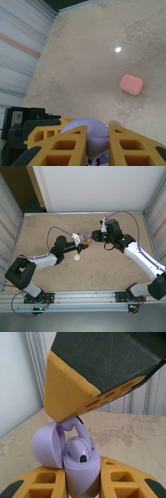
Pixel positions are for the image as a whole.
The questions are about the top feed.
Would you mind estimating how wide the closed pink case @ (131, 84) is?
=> 6 cm
